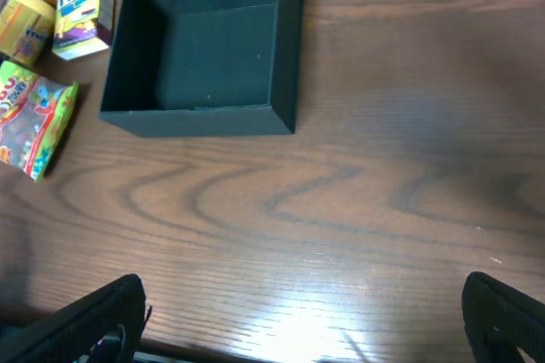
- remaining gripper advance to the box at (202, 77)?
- 36.2 cm
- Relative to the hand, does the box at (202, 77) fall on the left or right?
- left
